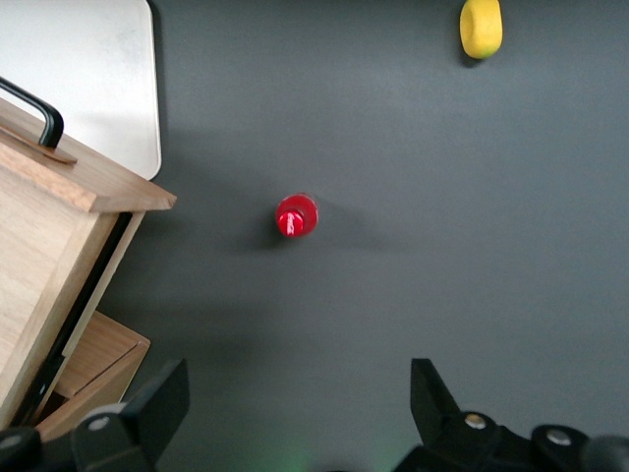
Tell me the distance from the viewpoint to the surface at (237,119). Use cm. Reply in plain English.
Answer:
The surface at (237,119) is at a depth of 56.4 cm.
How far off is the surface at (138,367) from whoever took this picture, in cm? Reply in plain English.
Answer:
Along the camera's viewing axis, the surface at (138,367) is 61.6 cm out.
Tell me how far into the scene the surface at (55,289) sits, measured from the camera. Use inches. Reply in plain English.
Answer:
From the viewpoint of this photo, the surface at (55,289) is 11.4 in away.
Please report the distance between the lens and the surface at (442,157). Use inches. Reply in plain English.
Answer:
Seen from the camera, the surface at (442,157) lies at a depth of 22.3 in.
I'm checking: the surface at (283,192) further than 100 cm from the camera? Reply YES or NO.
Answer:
NO
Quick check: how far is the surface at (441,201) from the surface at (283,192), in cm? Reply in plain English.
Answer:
The estimated distance from the surface at (283,192) to the surface at (441,201) is 24.2 cm.
